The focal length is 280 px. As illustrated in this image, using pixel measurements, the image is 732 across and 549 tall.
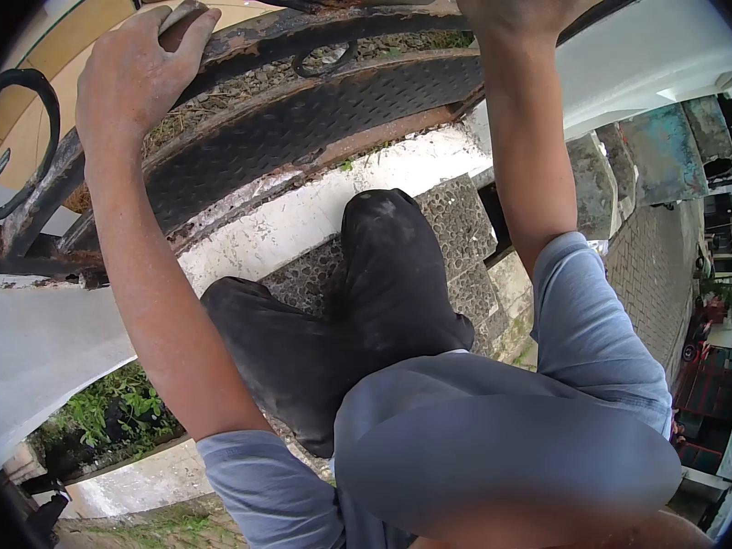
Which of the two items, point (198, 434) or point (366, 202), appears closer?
point (198, 434)

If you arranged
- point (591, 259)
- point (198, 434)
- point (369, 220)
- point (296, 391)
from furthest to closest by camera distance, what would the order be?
point (369, 220) > point (296, 391) > point (591, 259) > point (198, 434)

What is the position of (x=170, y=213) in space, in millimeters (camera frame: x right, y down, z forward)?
(-294, -91, 338)

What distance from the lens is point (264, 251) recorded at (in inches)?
21.56

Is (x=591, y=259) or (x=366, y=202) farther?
(x=366, y=202)

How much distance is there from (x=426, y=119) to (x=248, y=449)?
71.0 cm

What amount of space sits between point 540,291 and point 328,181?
480 millimetres

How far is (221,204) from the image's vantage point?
1.601 ft

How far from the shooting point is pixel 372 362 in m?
0.458

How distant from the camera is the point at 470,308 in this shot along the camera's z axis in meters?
0.945

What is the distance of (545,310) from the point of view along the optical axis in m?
0.236

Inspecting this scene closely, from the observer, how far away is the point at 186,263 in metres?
0.505

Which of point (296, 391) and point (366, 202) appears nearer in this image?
point (296, 391)

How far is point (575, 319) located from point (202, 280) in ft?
2.025

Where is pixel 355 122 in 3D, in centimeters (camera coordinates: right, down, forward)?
(-2.1, -25.8, 42.8)

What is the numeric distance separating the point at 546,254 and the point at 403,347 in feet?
1.007

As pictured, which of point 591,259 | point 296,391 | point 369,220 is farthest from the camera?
point 369,220

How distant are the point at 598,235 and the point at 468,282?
1.468m

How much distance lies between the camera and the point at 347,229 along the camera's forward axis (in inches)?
20.06

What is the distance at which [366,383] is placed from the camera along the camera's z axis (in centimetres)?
42.0

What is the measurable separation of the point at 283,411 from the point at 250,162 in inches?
15.80

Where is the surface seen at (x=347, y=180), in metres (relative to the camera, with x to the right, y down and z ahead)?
(-0.041, -0.207, 0.593)

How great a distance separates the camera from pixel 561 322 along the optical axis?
0.697 feet
